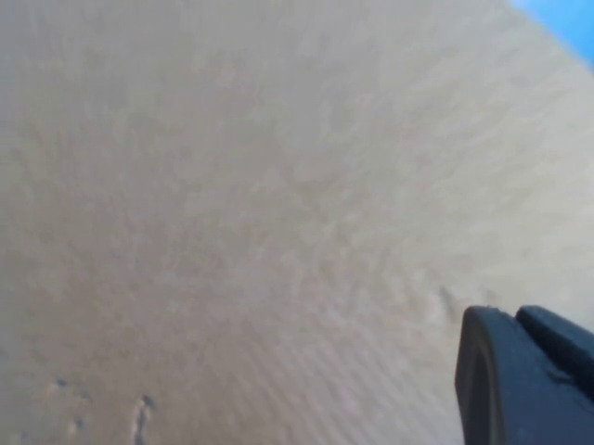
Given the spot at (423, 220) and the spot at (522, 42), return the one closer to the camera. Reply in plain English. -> the spot at (423, 220)
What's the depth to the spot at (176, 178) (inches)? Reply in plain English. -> The depth is 6.2 in.
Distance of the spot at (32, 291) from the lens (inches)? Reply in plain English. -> It's 5.3 in away.
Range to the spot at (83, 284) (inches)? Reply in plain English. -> Approximately 5.4 in.
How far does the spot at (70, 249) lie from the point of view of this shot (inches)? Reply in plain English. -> Estimated at 5.6 in.
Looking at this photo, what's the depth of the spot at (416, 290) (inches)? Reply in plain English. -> 6.2 in or so.
